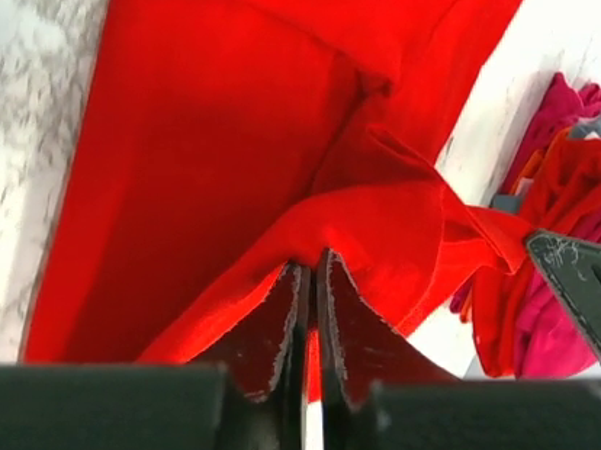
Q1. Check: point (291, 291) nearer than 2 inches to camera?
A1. nope

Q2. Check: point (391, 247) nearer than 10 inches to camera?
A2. yep

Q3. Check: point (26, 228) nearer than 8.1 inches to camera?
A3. yep

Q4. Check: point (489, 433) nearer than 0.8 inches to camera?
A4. nope

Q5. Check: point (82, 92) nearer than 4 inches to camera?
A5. nope

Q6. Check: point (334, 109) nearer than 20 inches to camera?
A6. yep

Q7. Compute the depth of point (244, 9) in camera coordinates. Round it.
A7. 7 inches

